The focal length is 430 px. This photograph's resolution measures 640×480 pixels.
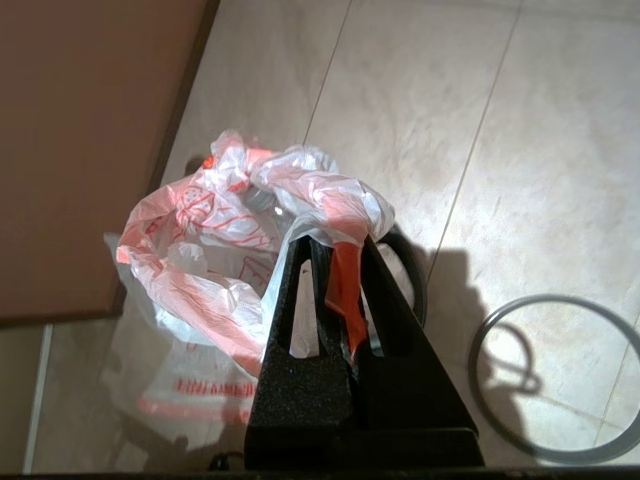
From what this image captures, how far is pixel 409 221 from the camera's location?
77.8 cm

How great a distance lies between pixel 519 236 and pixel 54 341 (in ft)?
3.399

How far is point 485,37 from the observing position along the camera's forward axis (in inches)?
29.82

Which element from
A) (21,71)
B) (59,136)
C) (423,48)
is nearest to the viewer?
(21,71)

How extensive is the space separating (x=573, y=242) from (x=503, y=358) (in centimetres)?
21.4

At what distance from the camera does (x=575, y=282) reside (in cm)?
69.0

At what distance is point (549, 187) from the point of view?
27.94 inches

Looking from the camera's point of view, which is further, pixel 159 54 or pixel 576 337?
pixel 159 54

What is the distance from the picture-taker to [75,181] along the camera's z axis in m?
0.744

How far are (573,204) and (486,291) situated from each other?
0.627 ft

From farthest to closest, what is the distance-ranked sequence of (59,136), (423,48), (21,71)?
(423,48) → (59,136) → (21,71)

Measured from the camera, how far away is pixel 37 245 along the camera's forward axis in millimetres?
713

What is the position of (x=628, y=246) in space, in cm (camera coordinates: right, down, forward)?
(46.5, 1.0, 67.2)

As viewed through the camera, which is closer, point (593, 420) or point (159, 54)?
point (593, 420)

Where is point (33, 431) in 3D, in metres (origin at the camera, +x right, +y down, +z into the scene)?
(-0.693, 0.461, 0.989)

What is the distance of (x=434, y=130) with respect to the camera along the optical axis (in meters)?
0.773

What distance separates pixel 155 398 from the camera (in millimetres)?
824

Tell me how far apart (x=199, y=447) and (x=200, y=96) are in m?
0.745

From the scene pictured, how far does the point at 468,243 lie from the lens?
74.3cm

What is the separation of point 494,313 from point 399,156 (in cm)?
31.6

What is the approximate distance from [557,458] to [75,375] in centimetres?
98.5

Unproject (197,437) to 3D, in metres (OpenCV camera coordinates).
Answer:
(-0.253, 0.403, 0.862)
